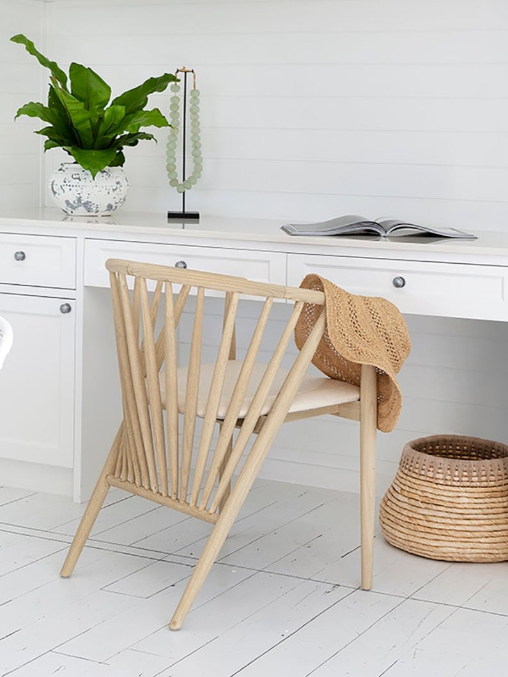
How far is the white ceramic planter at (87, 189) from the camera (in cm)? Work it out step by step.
Edge pixels: (48, 187), (127, 194)
Physical size: about 24.4 cm
Size in the image = sqrt((127 - 48)^2 + (194 - 187)^2) = 79 px
Focal length: about 1080 px
Distance from the camera = focal length * physical size / size in the image = 1080 * 24.4 / 79 = 333.6 cm
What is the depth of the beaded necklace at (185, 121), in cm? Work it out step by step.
Edge pixels: (184, 71), (184, 193)
Physical size: about 39.6 cm
Size in the image = 193 - 71 = 122 px
Distance from the camera = focal length * physical size / size in the image = 1080 * 39.6 / 122 = 350.6 cm
